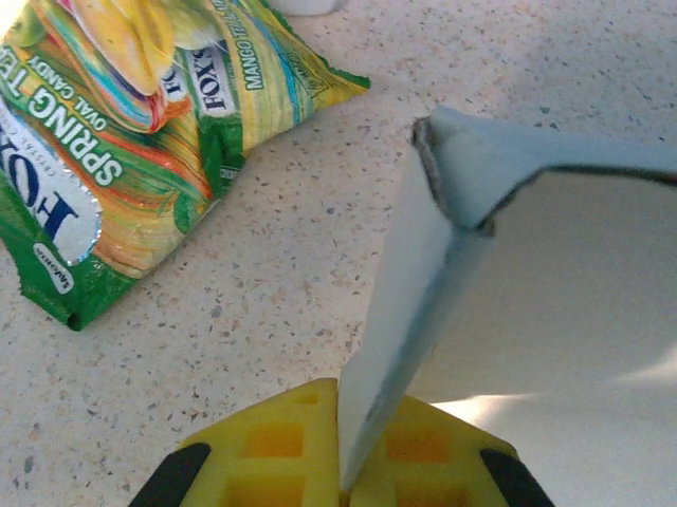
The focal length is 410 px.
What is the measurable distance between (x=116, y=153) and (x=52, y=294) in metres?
0.064

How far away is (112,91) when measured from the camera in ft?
0.505

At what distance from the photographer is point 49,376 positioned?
159mm

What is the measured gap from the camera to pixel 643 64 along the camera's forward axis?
0.637ft

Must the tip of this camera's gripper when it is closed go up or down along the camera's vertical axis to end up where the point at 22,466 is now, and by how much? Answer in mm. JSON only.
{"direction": "down", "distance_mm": 44}

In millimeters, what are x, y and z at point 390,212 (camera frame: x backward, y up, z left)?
(-175, 17, -22)

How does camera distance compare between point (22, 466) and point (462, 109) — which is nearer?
point (22, 466)

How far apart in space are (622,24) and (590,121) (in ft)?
0.202

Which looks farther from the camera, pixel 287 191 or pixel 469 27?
pixel 469 27

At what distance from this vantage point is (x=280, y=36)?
0.522 ft

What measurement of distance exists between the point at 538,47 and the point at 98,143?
8.02 inches

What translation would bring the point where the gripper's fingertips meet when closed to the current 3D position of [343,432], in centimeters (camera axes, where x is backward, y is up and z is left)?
(2.8, 0.6, 0.1)

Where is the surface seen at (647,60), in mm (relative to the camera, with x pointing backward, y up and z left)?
(-195, 92, -148)

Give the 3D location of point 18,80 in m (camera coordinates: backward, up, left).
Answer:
(-0.155, 0.065, 0.122)

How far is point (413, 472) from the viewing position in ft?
0.188

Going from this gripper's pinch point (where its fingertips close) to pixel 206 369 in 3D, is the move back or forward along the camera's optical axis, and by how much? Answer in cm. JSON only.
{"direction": "forward", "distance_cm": 6.5}

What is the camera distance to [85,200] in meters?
0.154

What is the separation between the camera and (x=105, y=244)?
155 mm

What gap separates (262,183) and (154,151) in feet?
0.149

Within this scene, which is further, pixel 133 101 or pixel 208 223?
pixel 208 223

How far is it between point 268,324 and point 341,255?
41 mm

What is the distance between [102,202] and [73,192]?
12 mm

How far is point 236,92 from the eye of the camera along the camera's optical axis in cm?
14.2

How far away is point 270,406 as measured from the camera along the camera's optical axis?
0.076m

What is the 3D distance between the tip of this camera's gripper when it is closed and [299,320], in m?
0.072
